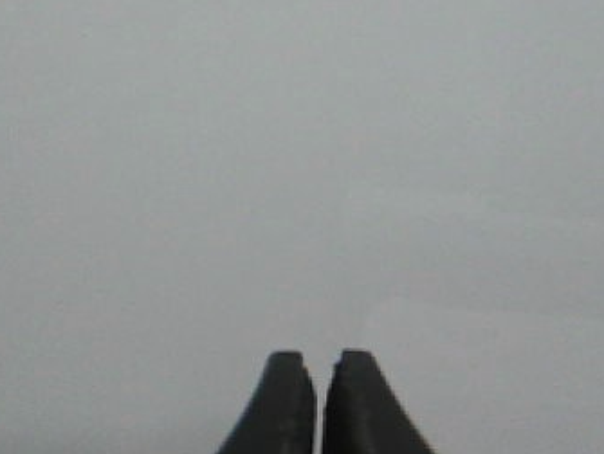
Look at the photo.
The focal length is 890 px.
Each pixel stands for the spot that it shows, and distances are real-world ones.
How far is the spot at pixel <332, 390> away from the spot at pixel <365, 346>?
13.7 cm
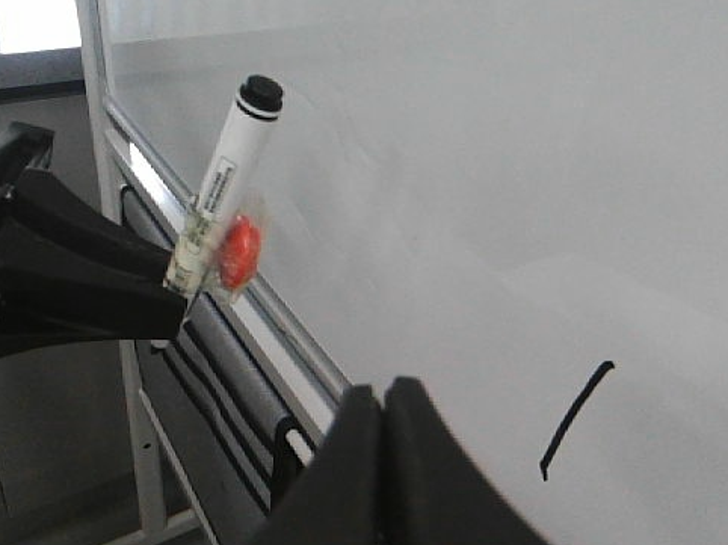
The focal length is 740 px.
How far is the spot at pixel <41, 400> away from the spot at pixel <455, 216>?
99.0 cm
